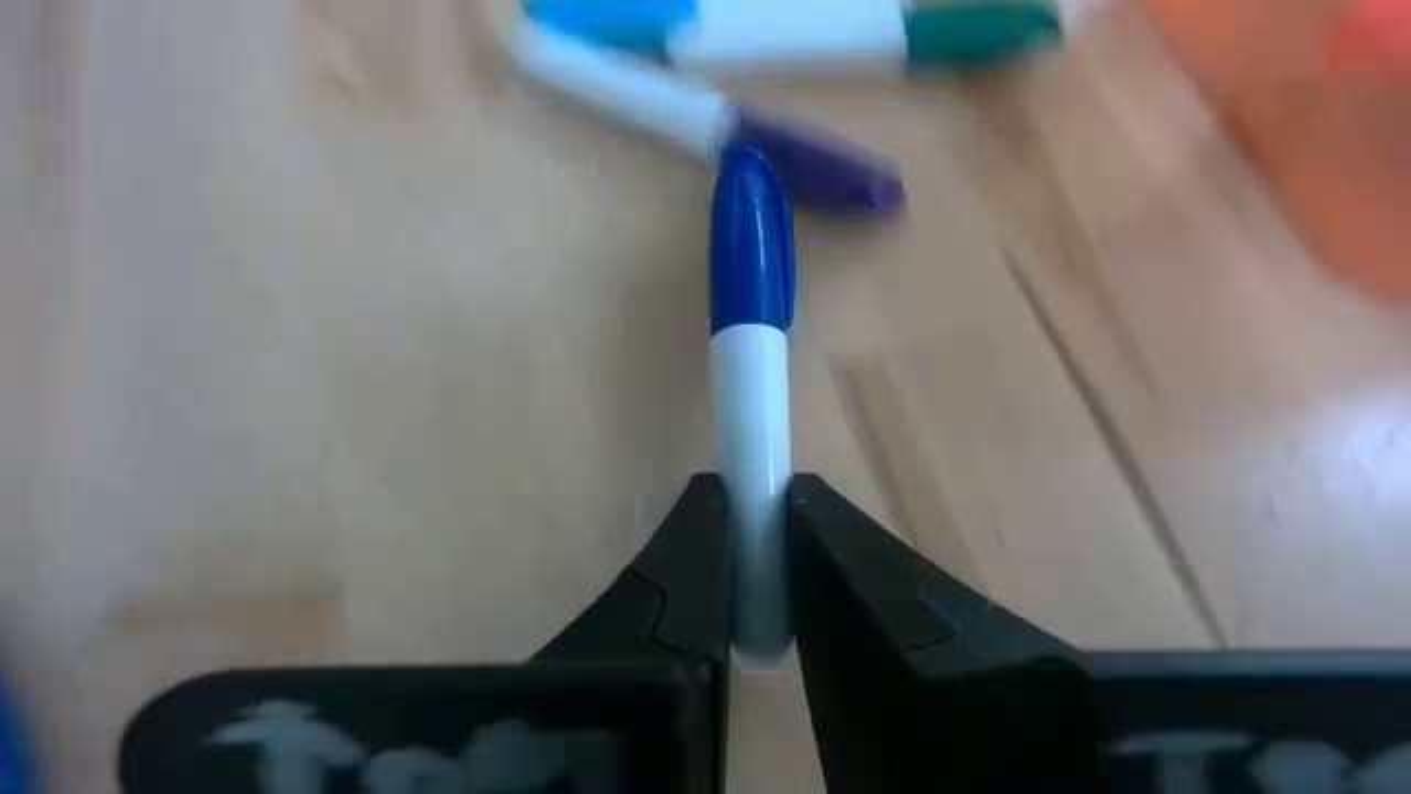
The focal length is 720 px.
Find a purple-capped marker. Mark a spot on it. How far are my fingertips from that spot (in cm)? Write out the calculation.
Where the fingertips would meet: pixel (769, 516), depth ~ 10.9 cm
Purple-capped marker: pixel (841, 179), depth ~ 14.0 cm
Ahead = object depth - fingertip depth = 14.0 - 10.9 = 3.1 cm
Right of the fingertips ~ 1.7 cm
Down from the fingertips ~ -6.0 cm
Total distance = sqrt(ahead**2 + right**2 + down**2) = sqrt(3.1**2 + 1.7**2 + (-6.0)**2) = 7.0 cm
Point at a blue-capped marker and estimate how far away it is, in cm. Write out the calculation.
Location: (752, 219)
Edges: (751, 148), (751, 667)
Apparent span = 667 - 148 = 519 px
Physical span ~ 8.3 cm
Distance from the camera = focal length * physical span / apparent span = 720 * 8.3 / 519 = 11.5 cm
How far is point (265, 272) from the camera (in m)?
0.133
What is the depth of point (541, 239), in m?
0.140
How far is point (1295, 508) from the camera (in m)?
0.125
